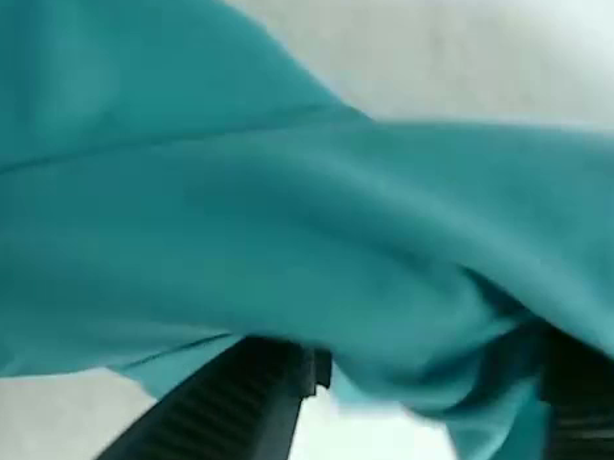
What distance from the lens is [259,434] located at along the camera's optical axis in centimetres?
9.4

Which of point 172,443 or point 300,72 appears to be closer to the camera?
point 172,443

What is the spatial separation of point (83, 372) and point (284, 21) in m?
0.114

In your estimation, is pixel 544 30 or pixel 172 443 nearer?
pixel 172 443

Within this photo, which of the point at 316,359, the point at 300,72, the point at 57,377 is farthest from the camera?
the point at 57,377

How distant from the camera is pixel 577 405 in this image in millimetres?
93

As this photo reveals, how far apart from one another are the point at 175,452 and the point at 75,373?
3.97 inches

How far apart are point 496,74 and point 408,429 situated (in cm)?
10.6

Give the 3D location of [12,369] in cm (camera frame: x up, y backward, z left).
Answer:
(-3.8, -16.8, 7.8)

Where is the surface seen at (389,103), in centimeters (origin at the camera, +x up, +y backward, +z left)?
(3.3, -15.3, -2.2)

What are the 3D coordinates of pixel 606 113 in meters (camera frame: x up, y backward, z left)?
(0.031, -0.150, -0.079)

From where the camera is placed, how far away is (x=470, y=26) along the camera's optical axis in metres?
0.147

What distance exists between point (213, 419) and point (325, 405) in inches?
3.39

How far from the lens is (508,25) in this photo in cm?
14.6

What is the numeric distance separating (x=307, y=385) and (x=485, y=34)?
0.096 m

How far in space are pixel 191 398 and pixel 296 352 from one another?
23mm

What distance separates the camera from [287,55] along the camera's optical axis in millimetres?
148

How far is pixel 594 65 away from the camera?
0.147 m

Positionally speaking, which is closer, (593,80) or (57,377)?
(593,80)

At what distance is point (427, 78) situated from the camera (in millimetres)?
151

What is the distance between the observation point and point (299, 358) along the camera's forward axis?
11.6 centimetres

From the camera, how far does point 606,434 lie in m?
0.086

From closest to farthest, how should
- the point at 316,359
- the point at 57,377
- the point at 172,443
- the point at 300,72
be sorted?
the point at 172,443, the point at 316,359, the point at 300,72, the point at 57,377
